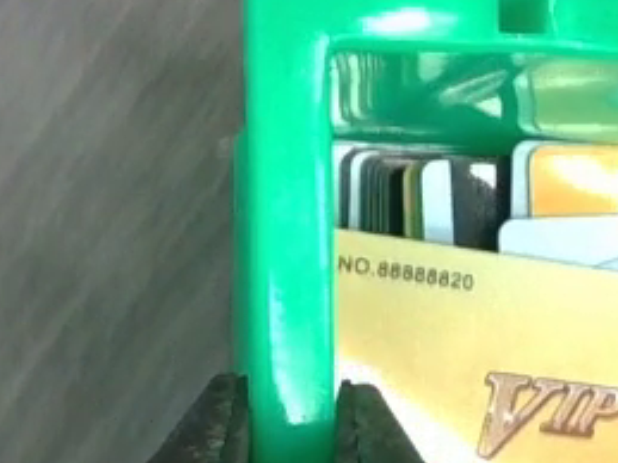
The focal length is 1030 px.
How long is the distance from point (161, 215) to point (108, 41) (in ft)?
0.112

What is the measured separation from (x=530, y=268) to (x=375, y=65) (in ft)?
0.190

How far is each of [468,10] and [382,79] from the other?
17 mm

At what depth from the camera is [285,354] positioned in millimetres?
124

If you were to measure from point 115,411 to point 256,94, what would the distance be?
0.087 m

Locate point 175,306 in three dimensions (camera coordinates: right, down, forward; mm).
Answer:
(-25, 14, 196)

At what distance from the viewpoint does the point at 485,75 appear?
145mm

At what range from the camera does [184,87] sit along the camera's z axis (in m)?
0.198

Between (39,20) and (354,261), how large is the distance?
7.5 centimetres

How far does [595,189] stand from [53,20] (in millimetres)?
104

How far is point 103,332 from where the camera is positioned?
0.193 m

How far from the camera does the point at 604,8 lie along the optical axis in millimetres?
138

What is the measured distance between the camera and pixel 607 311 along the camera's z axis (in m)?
0.183

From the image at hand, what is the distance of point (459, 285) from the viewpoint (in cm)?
17.7

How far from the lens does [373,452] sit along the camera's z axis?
0.109 m

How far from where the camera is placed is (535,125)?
172mm

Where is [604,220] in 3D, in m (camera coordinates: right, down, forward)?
(0.053, -0.002, 0.185)

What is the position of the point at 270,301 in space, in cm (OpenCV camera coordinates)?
(-0.5, 0.9, 12.5)
